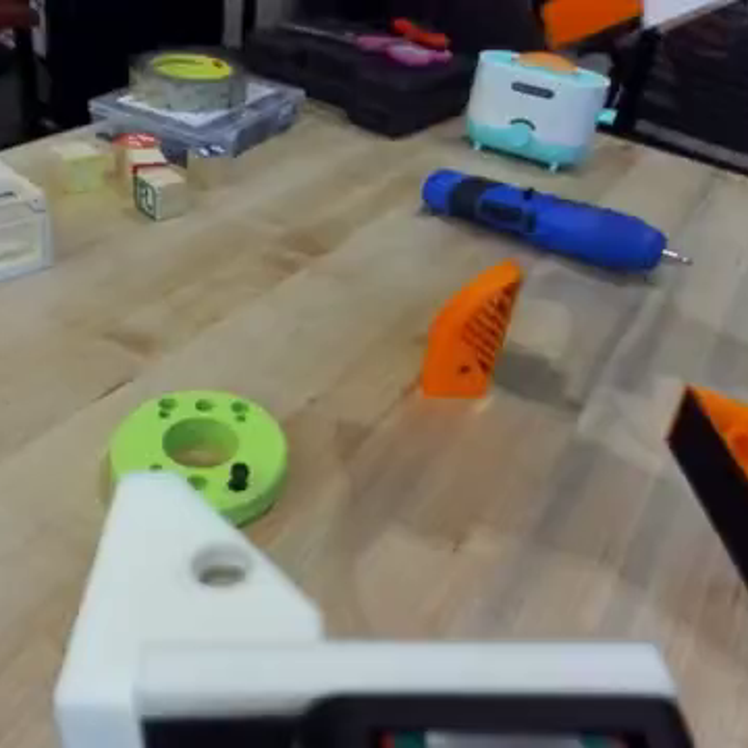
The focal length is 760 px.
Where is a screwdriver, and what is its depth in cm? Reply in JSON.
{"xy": [584, 231], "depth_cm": 61.1}
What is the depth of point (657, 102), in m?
1.715
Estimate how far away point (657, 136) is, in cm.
173.6
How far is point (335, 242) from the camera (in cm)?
61.2
